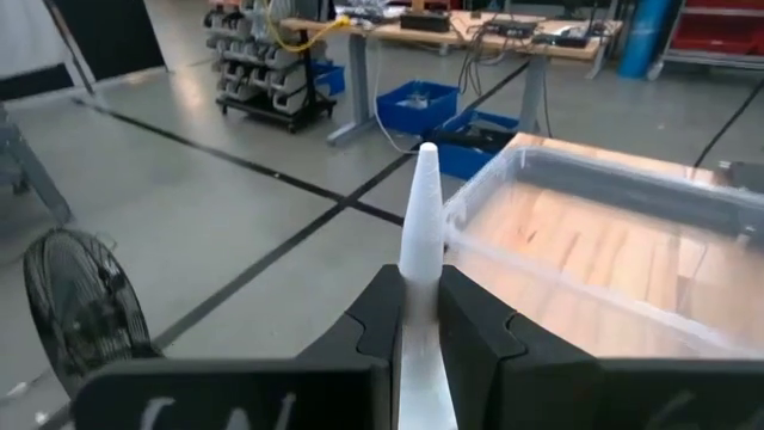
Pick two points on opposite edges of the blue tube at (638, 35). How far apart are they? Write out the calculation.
True size ≈ 26.5 cm
Edges: (629, 32), (657, 42)
Apparent size = sqrt((657 - 629)^2 + (42 - 32)^2) = 30 px
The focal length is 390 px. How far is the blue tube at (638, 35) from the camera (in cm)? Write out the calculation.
Distance = focal length * true size / apparent size = 390 * 26.5 / 30 = 344.5 cm
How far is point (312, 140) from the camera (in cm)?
285.0
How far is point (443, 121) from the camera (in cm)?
278.1
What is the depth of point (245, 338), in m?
1.441
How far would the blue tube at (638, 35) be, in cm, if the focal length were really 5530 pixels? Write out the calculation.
Distance = focal length * true size / apparent size = 5530 * 26.5 / 30 = 4884.8 cm
